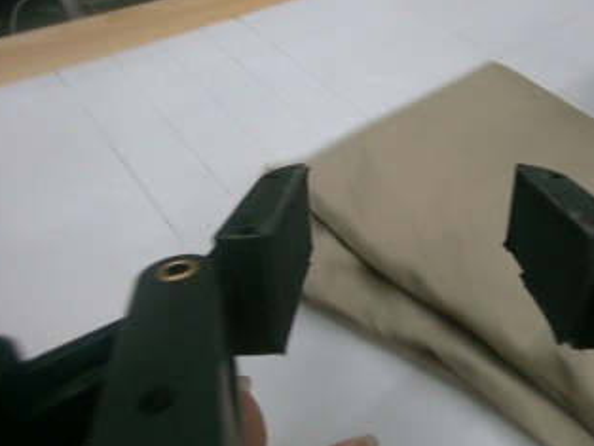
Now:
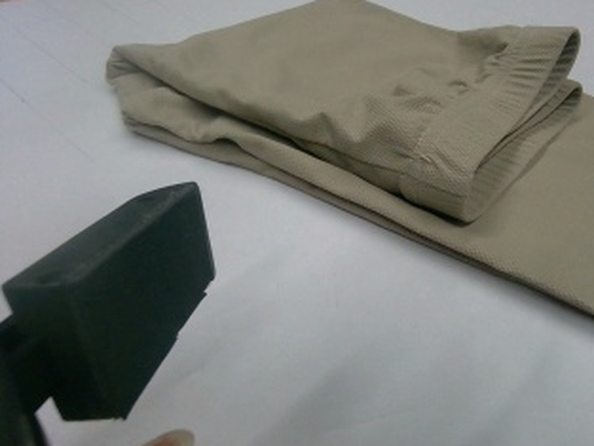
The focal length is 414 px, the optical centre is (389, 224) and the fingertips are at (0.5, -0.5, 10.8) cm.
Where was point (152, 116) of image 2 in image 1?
[328, 293]
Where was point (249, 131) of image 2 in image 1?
[450, 338]
